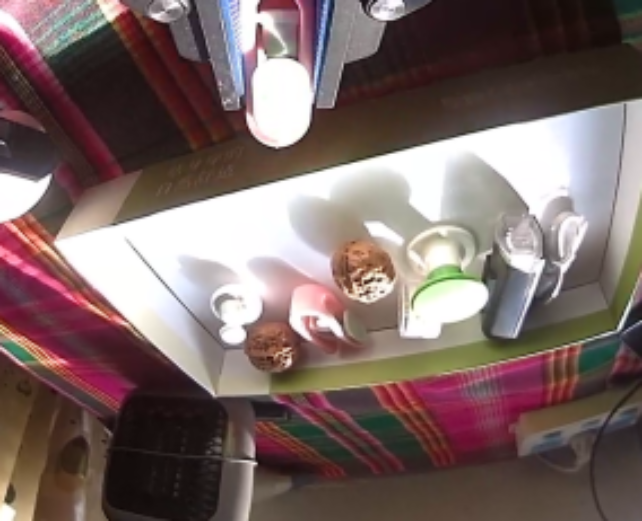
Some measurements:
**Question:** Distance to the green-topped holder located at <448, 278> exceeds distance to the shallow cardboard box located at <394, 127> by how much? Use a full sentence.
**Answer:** The additional distance from the camera to the green-topped holder located at <448, 278>, beyond the shallow cardboard box located at <394, 127>, is 4.6 cm.

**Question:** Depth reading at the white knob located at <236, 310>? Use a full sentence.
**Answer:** The scene depth at the white knob located at <236, 310> is 22.1 cm.

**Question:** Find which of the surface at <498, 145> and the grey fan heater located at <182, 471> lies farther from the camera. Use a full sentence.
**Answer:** Comparing how far the surface at <498, 145> and the grey fan heater located at <182, 471> are from the camera, the farther is the grey fan heater located at <182, 471>.

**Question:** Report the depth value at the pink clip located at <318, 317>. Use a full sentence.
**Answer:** The pink clip located at <318, 317> is at a depth of 22.9 cm.

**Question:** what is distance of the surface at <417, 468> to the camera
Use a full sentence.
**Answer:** The camera is separated from the surface at <417, 468> by 50.3 cm.

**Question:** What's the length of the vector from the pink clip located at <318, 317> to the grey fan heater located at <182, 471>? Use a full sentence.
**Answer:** Measured point to point, the pink clip located at <318, 317> and the grey fan heater located at <182, 471> are 16.9 cm apart.

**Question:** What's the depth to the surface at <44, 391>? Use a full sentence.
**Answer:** The distance from the camera to the surface at <44, 391> is 77.7 cm.

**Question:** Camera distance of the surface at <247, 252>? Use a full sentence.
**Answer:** Along the camera's viewing axis, the surface at <247, 252> is 21.3 cm out.

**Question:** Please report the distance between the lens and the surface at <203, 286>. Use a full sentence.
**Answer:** The photo places the surface at <203, 286> at a depth of 23.5 cm.

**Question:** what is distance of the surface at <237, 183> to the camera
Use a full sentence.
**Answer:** Looking through the camera, the surface at <237, 183> is about 13.9 cm away.

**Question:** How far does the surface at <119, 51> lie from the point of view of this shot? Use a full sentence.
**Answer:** The depth of the surface at <119, 51> is 13.7 cm.

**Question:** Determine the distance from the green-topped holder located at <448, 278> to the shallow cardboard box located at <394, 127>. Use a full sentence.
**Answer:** Taking depth into account, the green-topped holder located at <448, 278> and the shallow cardboard box located at <394, 127> are 7.2 cm apart.

